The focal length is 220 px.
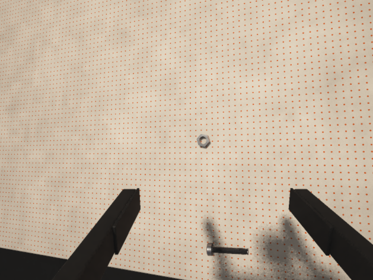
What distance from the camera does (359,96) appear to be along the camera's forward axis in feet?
0.81

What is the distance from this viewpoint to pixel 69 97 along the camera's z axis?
1.278 ft

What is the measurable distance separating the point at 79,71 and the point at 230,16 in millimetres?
271

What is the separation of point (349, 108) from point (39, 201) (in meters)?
0.50

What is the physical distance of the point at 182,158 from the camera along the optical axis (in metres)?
0.31

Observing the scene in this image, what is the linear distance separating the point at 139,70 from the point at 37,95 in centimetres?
21.8

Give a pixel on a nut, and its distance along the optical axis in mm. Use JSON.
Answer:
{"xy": [200, 138], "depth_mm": 300}

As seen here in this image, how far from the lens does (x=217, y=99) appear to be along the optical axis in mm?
302

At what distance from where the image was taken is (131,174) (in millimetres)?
339

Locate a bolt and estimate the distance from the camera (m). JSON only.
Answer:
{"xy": [224, 250], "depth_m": 0.275}

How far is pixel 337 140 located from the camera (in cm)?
25.1

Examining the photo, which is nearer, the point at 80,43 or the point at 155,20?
the point at 155,20

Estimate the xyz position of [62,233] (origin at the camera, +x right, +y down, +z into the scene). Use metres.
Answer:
(-0.209, 0.158, 0.373)

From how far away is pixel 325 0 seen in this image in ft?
0.87

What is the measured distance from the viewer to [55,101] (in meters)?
0.40

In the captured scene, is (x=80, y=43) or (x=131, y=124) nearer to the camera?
(x=131, y=124)

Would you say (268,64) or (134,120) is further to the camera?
(134,120)

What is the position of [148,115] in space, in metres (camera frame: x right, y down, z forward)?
(-0.060, -0.038, 0.336)

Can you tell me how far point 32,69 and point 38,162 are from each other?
0.18 meters
